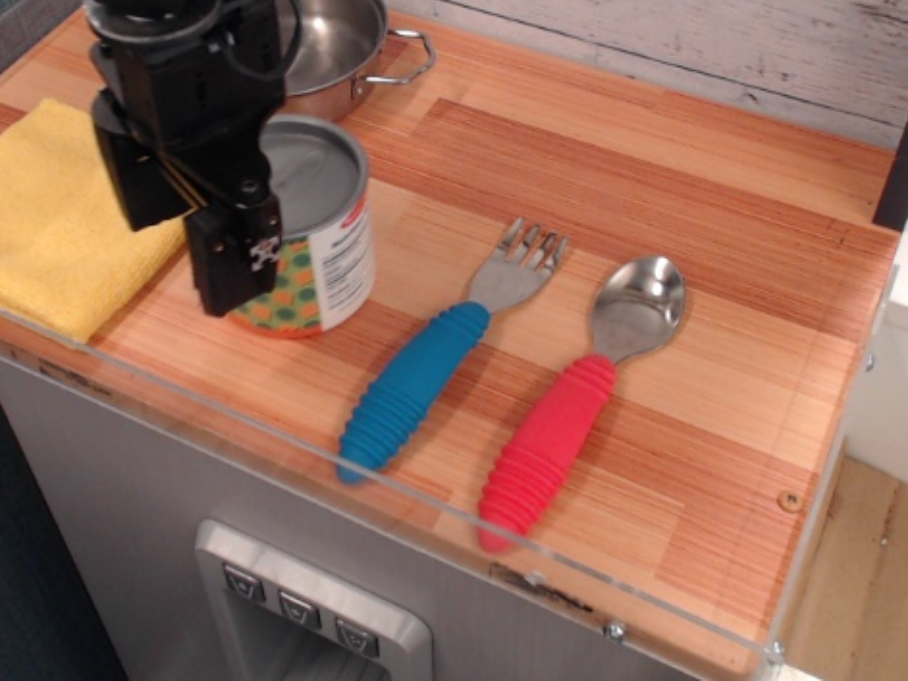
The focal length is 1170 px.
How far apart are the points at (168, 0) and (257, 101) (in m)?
0.06
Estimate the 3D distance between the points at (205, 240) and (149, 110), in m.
0.04
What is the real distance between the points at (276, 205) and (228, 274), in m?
0.04
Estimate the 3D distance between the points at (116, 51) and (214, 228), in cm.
6.2
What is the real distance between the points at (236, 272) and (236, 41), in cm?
8.1
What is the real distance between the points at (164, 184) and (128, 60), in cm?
8.2
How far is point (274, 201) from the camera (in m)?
0.37
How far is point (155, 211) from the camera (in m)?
0.43
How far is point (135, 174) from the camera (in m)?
0.42
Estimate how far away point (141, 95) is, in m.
0.36
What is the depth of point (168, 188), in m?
0.43
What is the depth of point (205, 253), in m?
0.37
